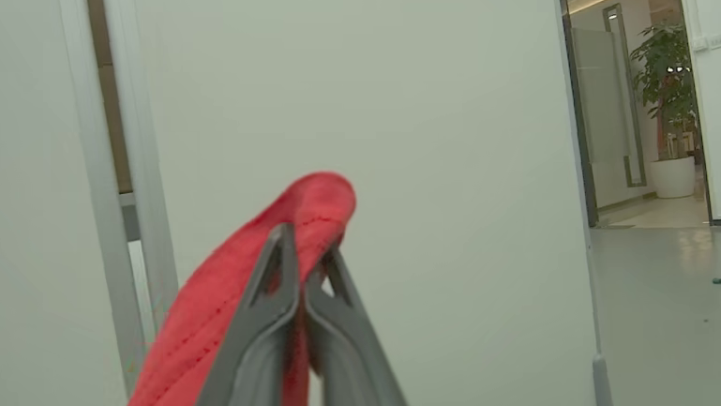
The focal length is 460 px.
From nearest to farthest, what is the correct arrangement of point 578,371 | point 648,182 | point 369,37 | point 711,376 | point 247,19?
point 247,19, point 369,37, point 578,371, point 711,376, point 648,182

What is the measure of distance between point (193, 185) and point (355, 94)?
1.047 ft

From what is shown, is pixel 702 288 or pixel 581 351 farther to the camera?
pixel 702 288

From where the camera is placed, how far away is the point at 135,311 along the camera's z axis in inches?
21.47

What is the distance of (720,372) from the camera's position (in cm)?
161.1

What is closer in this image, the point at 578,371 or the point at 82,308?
the point at 82,308

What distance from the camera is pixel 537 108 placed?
1.076 meters

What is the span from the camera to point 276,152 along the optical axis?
0.676 meters

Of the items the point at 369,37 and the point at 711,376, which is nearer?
the point at 369,37

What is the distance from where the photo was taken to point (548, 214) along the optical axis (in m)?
1.075

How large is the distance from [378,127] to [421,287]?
291 mm

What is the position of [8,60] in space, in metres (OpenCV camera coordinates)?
(-0.409, -0.170, 0.475)

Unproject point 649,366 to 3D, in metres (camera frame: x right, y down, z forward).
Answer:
(0.991, 0.568, 1.724)

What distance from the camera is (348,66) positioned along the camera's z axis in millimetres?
767

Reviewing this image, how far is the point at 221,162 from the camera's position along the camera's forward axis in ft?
2.041

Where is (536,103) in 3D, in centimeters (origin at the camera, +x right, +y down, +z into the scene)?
(37.7, -21.6, 107.4)

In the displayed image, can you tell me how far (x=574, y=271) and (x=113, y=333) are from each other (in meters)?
0.988

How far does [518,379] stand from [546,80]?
652 millimetres

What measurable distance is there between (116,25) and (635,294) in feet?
8.705

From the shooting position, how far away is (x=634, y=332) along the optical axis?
6.672 ft

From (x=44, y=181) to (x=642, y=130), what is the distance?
4.823 m

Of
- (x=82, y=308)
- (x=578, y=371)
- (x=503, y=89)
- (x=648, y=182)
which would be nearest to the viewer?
(x=82, y=308)

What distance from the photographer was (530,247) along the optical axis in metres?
1.031
